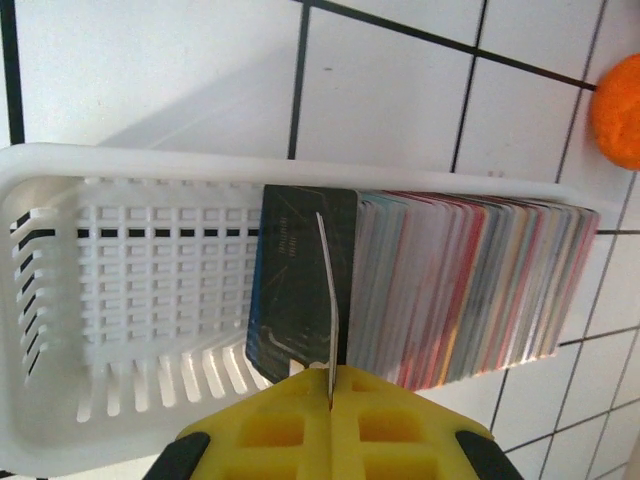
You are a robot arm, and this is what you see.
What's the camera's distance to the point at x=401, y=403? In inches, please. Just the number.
2.8
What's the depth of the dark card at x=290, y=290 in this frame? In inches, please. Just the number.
5.5
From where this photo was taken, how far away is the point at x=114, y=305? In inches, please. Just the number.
6.2
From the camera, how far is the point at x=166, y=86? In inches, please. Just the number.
5.8
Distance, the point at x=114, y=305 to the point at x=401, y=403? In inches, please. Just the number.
5.1
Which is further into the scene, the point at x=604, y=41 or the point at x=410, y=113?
point at x=604, y=41
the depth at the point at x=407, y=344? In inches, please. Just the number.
6.3
